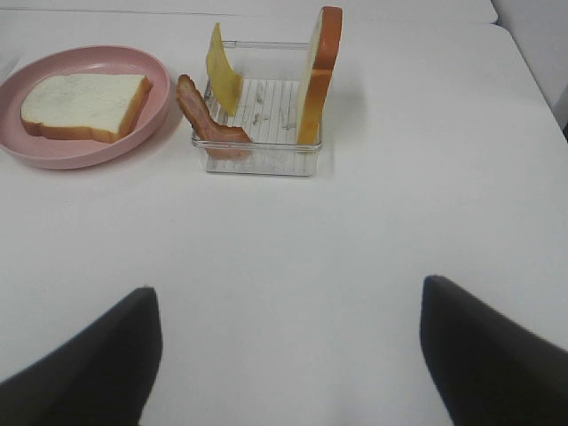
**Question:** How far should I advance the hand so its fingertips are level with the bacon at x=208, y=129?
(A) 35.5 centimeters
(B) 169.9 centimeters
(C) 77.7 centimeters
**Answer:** A

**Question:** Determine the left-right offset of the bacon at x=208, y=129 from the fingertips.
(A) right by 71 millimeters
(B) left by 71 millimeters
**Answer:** B

